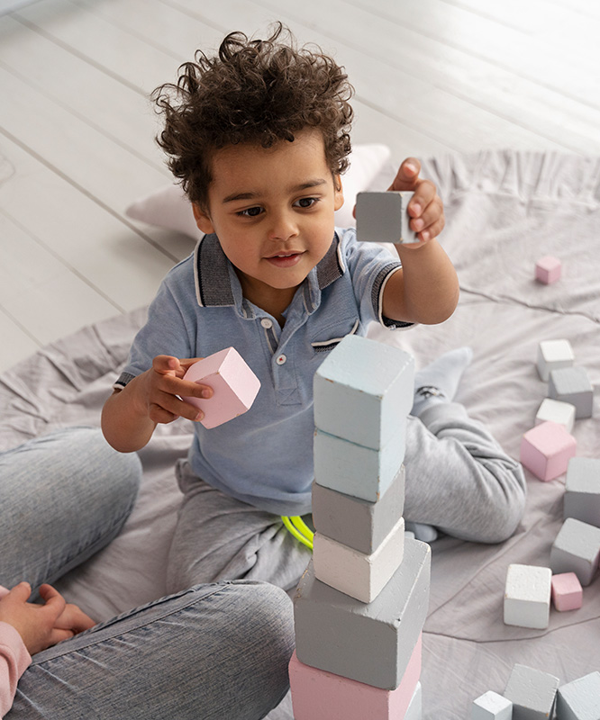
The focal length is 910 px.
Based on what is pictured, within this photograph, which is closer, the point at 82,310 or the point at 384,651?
the point at 384,651

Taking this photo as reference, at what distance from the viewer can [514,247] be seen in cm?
180

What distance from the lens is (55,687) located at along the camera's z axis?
1.02m

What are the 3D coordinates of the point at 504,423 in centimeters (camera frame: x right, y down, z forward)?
(33, 10, 148)

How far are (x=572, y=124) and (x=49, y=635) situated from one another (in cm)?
172

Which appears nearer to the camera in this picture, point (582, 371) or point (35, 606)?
point (35, 606)

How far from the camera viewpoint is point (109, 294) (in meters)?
1.90

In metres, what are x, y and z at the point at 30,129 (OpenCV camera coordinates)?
(-0.72, -0.62, 2.43)

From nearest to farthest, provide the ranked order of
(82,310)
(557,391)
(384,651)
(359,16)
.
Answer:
(384,651)
(557,391)
(82,310)
(359,16)

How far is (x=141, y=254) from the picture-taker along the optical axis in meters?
2.00

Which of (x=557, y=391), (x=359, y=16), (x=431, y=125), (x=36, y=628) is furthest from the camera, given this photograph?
(x=359, y=16)

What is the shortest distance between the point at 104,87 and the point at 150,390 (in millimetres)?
1867

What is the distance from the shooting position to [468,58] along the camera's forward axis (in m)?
2.51

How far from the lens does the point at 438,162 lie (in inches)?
79.0

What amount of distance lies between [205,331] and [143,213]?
0.97 metres

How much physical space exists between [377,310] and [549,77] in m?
1.62

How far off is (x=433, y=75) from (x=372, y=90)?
18cm

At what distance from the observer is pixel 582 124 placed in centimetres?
221

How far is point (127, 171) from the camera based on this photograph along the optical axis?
225cm

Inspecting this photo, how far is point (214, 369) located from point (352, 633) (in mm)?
286

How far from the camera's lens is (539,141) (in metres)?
2.16

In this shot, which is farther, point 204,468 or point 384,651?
point 204,468

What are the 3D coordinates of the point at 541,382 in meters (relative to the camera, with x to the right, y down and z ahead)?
(0.41, 0.04, 1.54)
